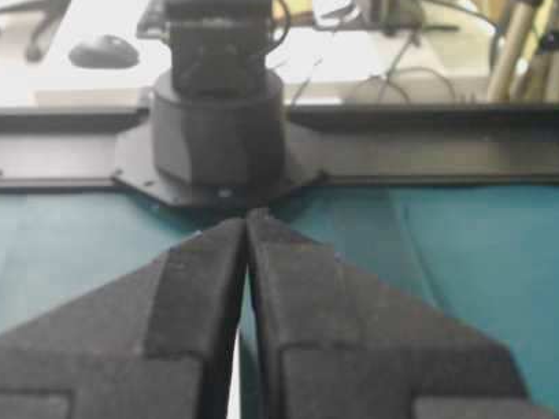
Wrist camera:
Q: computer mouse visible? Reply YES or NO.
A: YES
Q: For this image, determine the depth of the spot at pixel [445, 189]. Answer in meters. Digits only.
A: 0.689
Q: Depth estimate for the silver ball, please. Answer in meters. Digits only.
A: can't see any silver ball
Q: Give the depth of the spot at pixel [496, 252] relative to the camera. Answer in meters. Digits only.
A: 0.614
